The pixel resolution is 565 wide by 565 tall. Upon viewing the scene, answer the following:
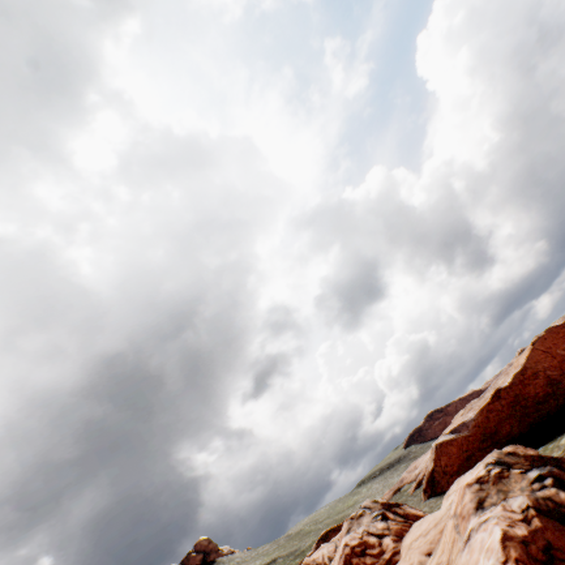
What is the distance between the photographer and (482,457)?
2040 inches

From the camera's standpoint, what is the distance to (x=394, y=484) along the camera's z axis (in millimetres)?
70024

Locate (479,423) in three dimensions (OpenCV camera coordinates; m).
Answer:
(26.42, 18.99, 52.00)

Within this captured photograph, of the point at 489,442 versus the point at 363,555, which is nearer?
the point at 363,555

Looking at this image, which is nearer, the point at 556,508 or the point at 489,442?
the point at 556,508

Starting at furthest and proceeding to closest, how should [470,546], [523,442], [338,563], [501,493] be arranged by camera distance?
1. [523,442]
2. [338,563]
3. [501,493]
4. [470,546]

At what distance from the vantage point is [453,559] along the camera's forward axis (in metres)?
21.7

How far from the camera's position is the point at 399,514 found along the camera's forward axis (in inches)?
1642

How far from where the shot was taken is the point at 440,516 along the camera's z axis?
35173 millimetres

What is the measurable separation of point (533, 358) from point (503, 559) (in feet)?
147

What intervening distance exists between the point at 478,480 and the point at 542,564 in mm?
8027

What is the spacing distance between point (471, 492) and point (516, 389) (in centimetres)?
3557

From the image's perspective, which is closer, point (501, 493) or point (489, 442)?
point (501, 493)

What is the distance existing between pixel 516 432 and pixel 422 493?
15.6 meters

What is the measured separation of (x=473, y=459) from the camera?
51.7 metres

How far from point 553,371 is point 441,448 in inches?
722

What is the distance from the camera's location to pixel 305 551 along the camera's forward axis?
64.9 metres

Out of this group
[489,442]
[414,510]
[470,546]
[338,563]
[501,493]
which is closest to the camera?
[470,546]

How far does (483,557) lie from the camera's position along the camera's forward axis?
16876 mm

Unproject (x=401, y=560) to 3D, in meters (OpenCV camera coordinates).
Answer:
(10.14, 23.66, 32.82)

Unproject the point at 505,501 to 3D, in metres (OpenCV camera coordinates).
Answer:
(12.00, 11.81, 20.45)

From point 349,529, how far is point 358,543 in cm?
518

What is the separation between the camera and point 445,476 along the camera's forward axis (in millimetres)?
51651
